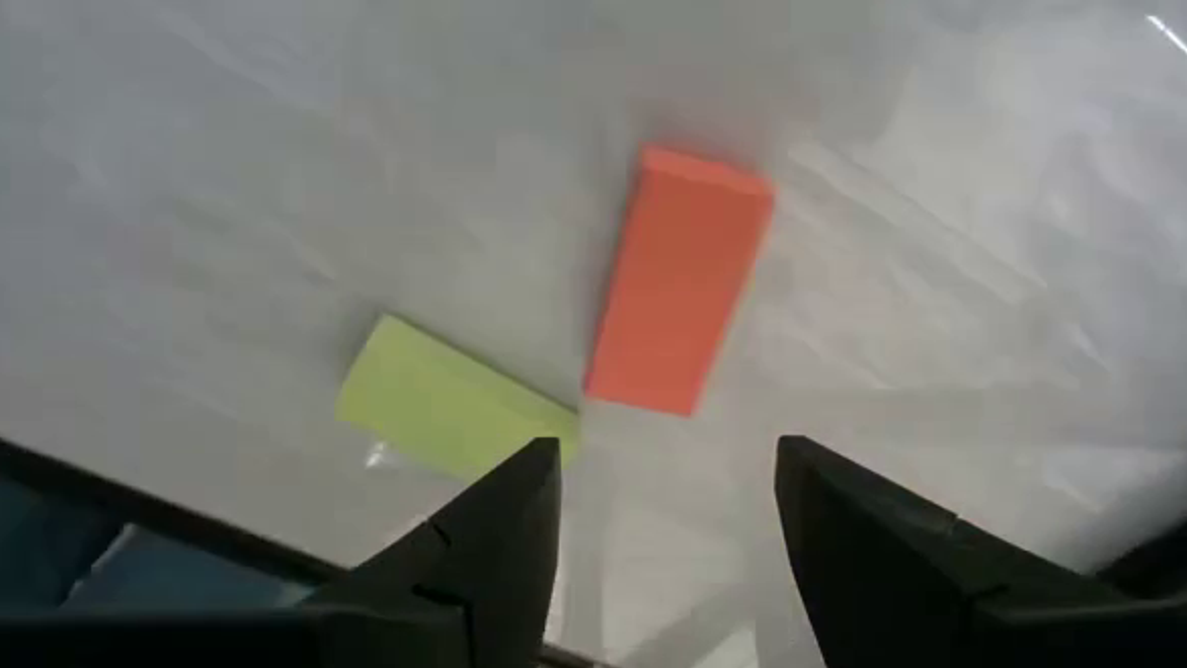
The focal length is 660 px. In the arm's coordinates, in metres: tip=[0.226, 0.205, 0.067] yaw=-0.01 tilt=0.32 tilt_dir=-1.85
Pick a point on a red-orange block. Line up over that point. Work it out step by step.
Red-orange block: pixel (677, 280)
Going straight down, the gripper lands at: (689, 291)
Gap right in the picture ≈ -0.003 m
Gap up in the picture ≈ 0.002 m
Picture right, in the arm's axes = (cos(yaw), sin(yaw)) = (cos(-0.01), sin(-0.01)) = (1.000, -0.010)
Picture up, in the arm's axes = (-sin(yaw), cos(yaw)) = (0.010, 1.000)
Move = gap right × picture right + gap up × picture up = -0.003 × (1.000, -0.010) + 0.002 × (0.010, 1.000) = (-0.003, 0.002) m
Goal = tip + move = (0.226, 0.205) + (-0.003, 0.002) = (0.223, 0.207) m
Length of the move = √((-0.003)² + 0.002²) = 0.004 m
Lined up already (within 0.02 m)? 0.004 < 0.02, so yes
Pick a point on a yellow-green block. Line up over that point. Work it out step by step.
Yellow-green block: pixel (448, 397)
Going straight down, the gripper lands at: (689, 291)
Gap right in the picture ≈ -0.062 m
Gap up in the picture ≈ -0.035 m
Picture right, in the arm's axes = (cos(yaw), sin(yaw)) = (cos(-0.01), sin(-0.01)) = (1.000, -0.010)
Picture up, in the arm's axes = (-sin(yaw), cos(yaw)) = (0.010, 1.000)
Move = gap right × picture right + gap up × picture up = -0.062 × (1.000, -0.010) + (-0.035) × (0.010, 1.000) = (-0.062, -0.034) m
Goal = tip + move = (0.226, 0.205) + (-0.062, -0.034) = (0.164, 0.171) m
Length of the move = √((-0.062)² + (-0.034)²) = 0.071 m
Lined up already (within 0.02 m)? 0.071 ≥ 0.02, so no
